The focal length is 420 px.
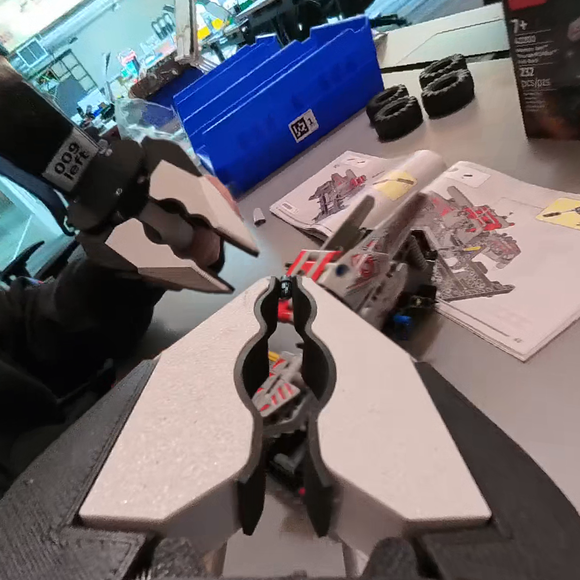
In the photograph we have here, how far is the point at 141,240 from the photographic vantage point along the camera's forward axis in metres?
0.267

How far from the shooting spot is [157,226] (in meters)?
0.305

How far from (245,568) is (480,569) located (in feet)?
0.659

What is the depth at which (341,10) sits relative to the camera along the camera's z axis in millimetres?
3529

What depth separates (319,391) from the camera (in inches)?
4.01

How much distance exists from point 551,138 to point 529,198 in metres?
0.079

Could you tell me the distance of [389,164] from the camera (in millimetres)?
470

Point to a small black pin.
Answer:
(285, 287)

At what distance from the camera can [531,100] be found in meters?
0.356

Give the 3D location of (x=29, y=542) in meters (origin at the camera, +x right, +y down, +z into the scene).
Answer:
(-0.037, 0.036, 0.057)

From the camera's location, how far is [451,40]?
0.674 metres

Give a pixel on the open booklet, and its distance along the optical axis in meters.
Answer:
(545, 250), 0.277 meters

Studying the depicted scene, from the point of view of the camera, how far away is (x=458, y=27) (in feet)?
2.322

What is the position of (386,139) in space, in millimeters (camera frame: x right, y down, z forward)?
(116, -179, 531)
